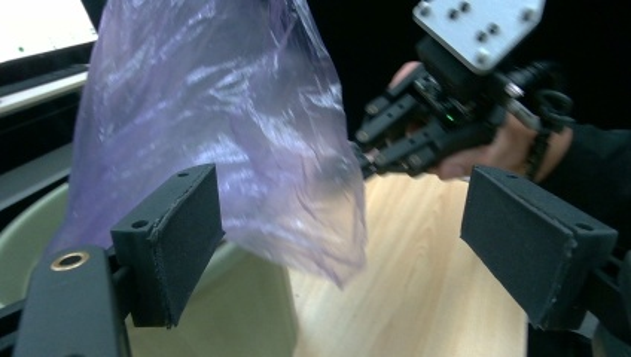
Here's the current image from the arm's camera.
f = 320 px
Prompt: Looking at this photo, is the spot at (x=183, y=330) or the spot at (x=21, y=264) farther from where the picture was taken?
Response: the spot at (x=21, y=264)

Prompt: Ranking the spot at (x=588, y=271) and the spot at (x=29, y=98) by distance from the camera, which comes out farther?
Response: the spot at (x=29, y=98)

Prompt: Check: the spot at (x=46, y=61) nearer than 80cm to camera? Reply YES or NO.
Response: NO

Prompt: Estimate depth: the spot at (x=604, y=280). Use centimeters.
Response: 6.5cm

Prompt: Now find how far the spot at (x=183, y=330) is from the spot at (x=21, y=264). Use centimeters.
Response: 14.5cm

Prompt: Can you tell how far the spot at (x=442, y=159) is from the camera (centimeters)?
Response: 21.4cm

